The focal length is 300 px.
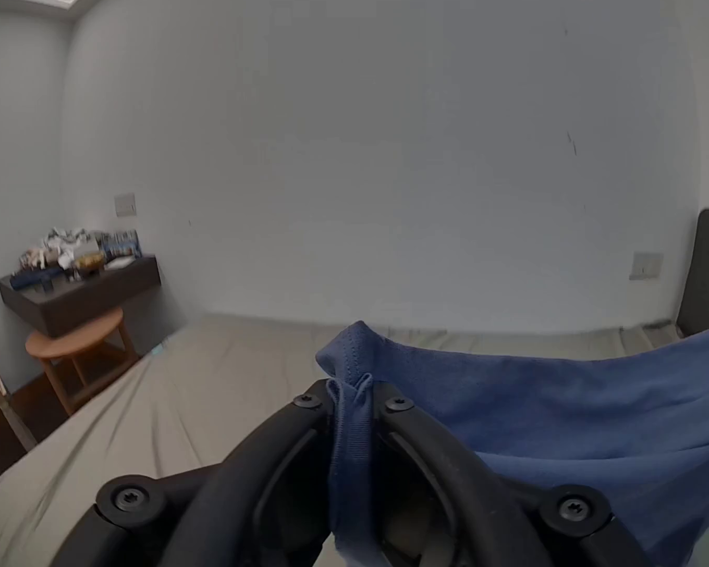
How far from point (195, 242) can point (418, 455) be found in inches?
47.95

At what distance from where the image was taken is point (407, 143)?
0.794 meters

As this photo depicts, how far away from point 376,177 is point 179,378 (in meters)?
0.850

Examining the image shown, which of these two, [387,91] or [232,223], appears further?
[232,223]

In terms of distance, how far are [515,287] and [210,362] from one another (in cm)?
100.2

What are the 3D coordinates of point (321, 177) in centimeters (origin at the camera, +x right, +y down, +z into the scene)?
(-10.3, -32.9, 88.5)

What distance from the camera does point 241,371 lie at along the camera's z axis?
32.04 inches

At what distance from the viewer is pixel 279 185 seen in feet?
3.020

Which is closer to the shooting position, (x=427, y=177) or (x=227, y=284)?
(x=427, y=177)

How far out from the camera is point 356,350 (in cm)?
13.3

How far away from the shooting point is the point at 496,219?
0.818 metres

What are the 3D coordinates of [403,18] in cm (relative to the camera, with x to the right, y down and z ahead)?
(14.7, -79.9, 64.8)

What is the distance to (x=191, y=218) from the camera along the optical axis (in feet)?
3.417

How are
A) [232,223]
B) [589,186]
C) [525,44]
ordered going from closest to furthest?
1. [525,44]
2. [589,186]
3. [232,223]

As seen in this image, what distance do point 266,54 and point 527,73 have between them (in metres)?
0.845

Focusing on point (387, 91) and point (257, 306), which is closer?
point (387, 91)

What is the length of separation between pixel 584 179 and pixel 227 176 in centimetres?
120.4

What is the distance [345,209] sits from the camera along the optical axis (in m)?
0.905

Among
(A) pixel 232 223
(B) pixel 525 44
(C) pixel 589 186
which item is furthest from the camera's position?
(A) pixel 232 223

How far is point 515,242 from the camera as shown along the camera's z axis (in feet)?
2.719

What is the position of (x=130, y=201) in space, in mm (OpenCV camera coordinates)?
(-1045, -348, 1087)

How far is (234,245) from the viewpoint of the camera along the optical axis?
1.038 meters

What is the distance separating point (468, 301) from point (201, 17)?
1.476m
